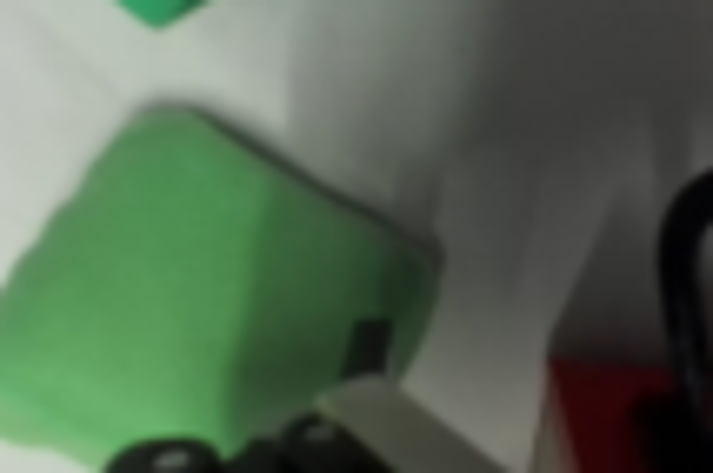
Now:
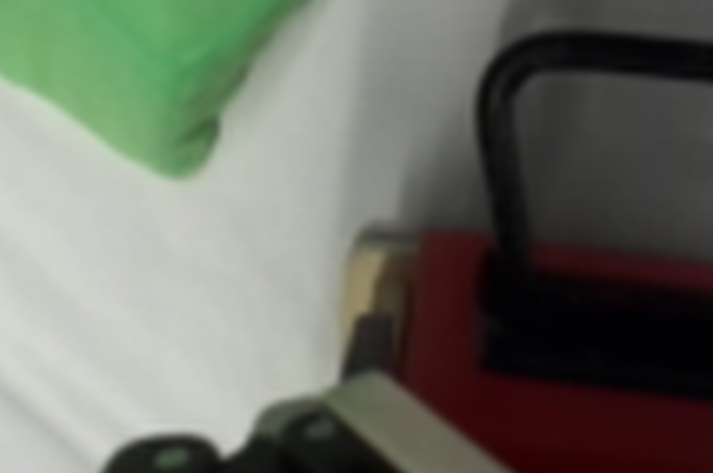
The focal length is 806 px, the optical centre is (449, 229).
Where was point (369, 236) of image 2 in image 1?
out of view
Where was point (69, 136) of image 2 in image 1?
out of view
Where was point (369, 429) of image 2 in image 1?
on the gripper
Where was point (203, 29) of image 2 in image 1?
out of view
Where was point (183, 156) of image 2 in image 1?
out of view
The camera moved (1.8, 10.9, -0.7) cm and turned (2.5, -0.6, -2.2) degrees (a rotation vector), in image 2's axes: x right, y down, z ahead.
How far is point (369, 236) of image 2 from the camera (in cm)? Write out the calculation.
Match in image 1: out of view, so can't triangulate
Depth ≈ 23.7 cm
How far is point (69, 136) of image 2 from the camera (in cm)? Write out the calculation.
Match in image 1: out of view, so can't triangulate
Depth ≈ 23.1 cm
